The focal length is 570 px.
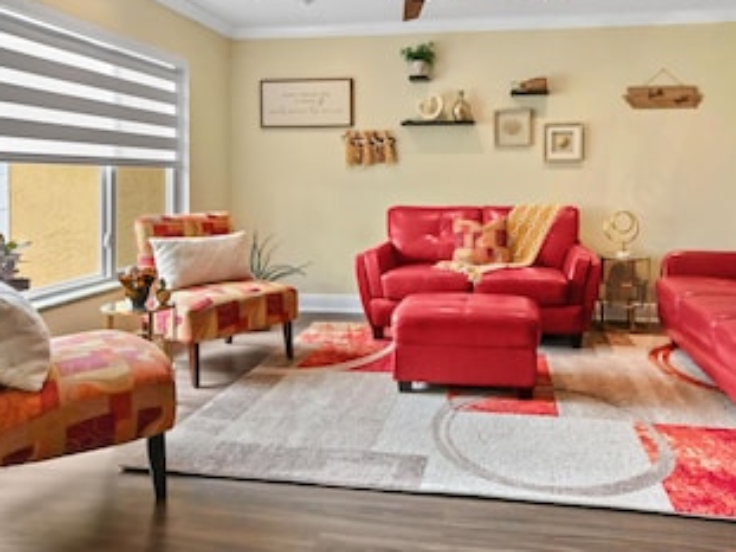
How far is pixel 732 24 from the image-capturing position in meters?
4.15

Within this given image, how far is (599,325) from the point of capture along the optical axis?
455cm

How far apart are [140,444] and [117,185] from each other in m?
2.05

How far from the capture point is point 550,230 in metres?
4.39

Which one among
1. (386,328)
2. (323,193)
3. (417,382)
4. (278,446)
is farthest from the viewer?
(323,193)

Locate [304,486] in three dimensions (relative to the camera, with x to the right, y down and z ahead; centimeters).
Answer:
(-23, 80, 245)

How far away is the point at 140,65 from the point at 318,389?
2.67 meters

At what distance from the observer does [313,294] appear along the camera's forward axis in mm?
5417

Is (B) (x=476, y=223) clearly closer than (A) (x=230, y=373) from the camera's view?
No

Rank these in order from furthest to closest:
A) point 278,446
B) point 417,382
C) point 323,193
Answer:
point 323,193 → point 417,382 → point 278,446

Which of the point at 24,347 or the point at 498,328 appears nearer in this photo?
the point at 24,347

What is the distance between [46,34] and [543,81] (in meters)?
3.57

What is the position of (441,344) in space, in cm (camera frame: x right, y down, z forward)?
(42, 34, 314)

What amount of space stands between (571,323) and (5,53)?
376cm

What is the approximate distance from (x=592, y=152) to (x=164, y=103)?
3.53 m

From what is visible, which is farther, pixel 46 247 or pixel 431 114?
pixel 431 114

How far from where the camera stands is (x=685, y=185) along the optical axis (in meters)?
4.48

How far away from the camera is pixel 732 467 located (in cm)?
239

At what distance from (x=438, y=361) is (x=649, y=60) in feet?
10.6

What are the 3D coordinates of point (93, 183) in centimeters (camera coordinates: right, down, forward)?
(-186, -67, 407)

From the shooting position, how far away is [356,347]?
13.6 feet

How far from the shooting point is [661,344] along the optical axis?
4.00 metres

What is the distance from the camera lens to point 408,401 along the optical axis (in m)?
3.17
